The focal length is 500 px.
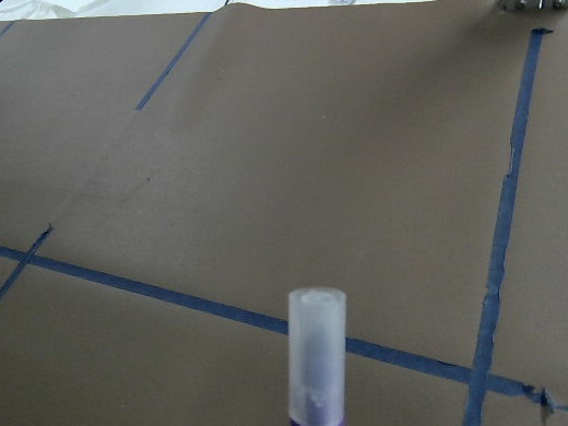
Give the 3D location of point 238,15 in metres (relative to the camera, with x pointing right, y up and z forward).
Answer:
(-0.059, 0.255, 0.650)

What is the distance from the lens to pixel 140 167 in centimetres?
51.3

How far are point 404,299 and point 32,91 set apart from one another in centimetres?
58.1

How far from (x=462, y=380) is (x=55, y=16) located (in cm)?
105.7

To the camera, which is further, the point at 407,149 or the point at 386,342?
the point at 407,149

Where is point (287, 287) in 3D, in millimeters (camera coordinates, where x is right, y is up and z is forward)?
(3, -56, 378)

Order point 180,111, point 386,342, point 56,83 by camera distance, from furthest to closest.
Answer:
point 56,83 > point 180,111 > point 386,342

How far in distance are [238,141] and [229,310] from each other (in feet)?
0.613

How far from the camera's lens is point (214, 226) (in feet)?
1.429

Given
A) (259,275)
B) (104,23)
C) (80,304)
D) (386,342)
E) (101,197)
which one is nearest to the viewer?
(386,342)

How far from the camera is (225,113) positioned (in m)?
0.532

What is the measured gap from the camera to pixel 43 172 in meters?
0.553

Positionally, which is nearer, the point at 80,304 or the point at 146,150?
the point at 80,304

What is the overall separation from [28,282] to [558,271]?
1.403 ft

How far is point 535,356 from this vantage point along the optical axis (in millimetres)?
304

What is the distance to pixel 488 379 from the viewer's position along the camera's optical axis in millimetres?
302

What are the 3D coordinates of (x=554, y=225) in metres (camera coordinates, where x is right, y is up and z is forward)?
(0.186, -0.009, 0.353)

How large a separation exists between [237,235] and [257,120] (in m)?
0.143

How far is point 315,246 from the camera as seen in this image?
0.395 meters

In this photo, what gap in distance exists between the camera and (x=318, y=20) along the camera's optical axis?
0.595 meters

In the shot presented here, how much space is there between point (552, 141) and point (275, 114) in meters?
0.247

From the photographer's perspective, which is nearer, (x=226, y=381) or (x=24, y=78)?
(x=226, y=381)

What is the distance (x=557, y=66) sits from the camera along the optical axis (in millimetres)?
446
